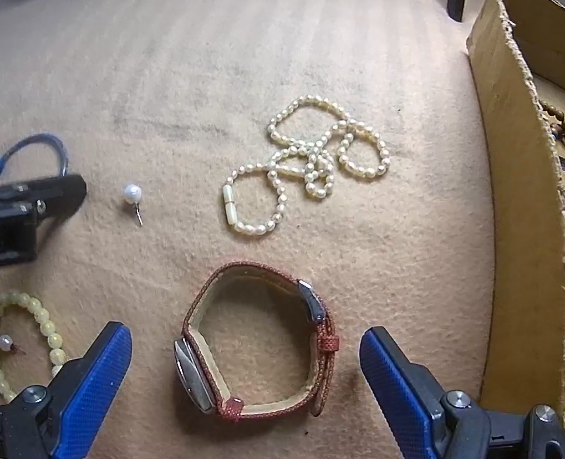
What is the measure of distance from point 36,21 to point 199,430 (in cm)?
35.1

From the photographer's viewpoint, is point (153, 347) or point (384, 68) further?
point (384, 68)

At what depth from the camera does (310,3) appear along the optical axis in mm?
203

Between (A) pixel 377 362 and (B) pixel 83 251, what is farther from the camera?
(B) pixel 83 251

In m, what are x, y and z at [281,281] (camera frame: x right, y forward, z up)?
(0.000, 0.126, -0.020)

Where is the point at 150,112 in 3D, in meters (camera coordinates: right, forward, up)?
(-0.071, 0.168, 0.065)

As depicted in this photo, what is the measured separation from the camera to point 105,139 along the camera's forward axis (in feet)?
0.534

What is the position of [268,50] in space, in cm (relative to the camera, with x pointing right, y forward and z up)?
(-0.6, 18.4, 10.7)

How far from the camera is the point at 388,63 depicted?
0.183 metres

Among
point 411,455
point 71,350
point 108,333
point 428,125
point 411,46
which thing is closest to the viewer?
point 411,455

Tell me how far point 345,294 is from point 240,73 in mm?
130

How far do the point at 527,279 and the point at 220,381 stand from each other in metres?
0.122

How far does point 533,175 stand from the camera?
0.342 feet

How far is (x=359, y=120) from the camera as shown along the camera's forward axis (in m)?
0.166

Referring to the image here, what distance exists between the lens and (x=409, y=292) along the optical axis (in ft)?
0.449

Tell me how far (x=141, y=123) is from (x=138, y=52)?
65 millimetres

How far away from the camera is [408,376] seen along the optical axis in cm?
8.5

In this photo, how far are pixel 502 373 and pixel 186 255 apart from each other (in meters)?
0.143

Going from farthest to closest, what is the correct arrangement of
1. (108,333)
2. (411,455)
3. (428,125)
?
(428,125), (108,333), (411,455)

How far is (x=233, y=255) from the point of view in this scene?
0.465 ft

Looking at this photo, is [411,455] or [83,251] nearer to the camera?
[411,455]

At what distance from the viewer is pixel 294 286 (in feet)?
0.399
